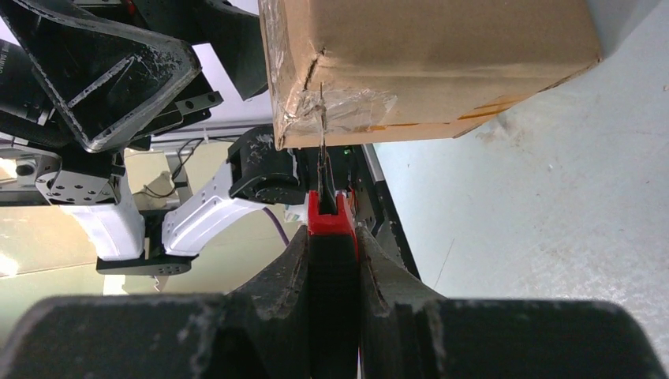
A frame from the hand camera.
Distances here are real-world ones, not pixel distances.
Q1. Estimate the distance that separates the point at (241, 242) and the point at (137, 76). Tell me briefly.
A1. Close to 1667 mm.

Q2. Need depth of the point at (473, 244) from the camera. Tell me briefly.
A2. 226 mm from the camera.

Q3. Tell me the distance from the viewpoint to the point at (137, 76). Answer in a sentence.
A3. The depth is 158 mm.

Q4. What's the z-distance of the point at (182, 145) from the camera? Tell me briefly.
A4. 754 mm, roughly.

